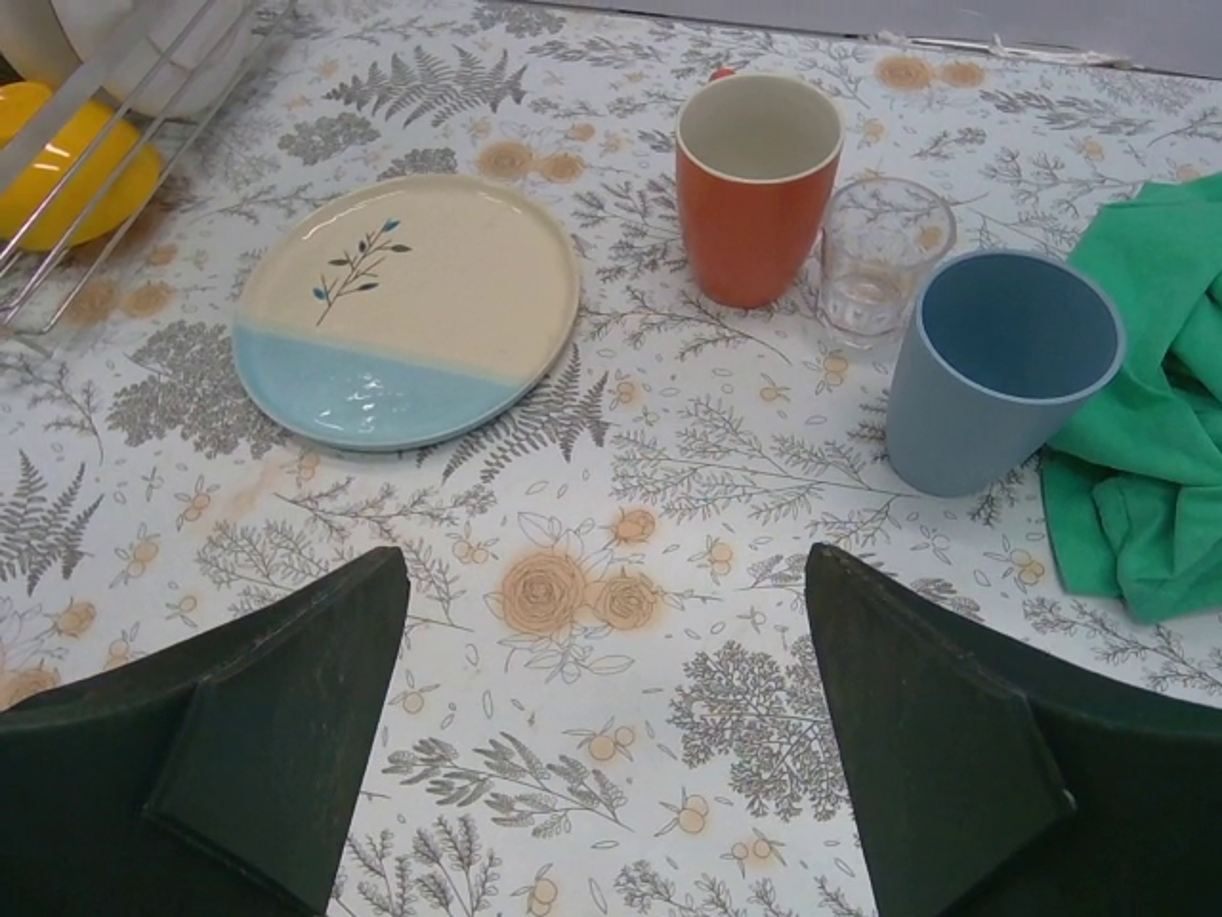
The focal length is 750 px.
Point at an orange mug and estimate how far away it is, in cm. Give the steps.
Position in the image: (760, 134)
Edge pixels: (759, 75), (759, 306)
Size in the image = 306 − 75 = 231 px
Real size ≈ 11.8 cm
Depth = focal length × real size ÷ size in the image = 750 × 11.8 ÷ 231 = 38.3 cm
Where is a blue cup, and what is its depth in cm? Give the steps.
Position in the image: (1012, 339)
Edge pixels: (888, 452), (1079, 273)
Size in the image = √((1079 − 888)² + (452 − 273)²) = 262 px
Real size ≈ 11.0 cm
Depth = focal length × real size ÷ size in the image = 750 × 11.0 ÷ 262 = 31.5 cm
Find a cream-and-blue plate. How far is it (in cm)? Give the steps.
Position in the image: (413, 306)
Edge pixels: (237, 369), (573, 257)
Size in the image = √((573 − 237)² + (369 − 257)²) = 354 px
Real size ≈ 20.8 cm
Depth = focal length × real size ÷ size in the image = 750 × 20.8 ÷ 354 = 44.1 cm
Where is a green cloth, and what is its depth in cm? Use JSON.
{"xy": [1135, 463], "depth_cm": 31.8}
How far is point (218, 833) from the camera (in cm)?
7.9
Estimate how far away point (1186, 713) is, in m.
0.069
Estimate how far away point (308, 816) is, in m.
0.101
